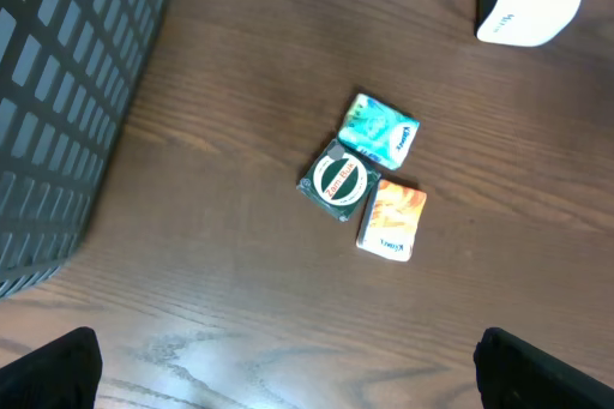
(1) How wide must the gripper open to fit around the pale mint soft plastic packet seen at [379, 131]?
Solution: 7.2 cm.
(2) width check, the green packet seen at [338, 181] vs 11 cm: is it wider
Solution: No.
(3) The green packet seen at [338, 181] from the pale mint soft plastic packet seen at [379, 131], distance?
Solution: 6.7 cm.
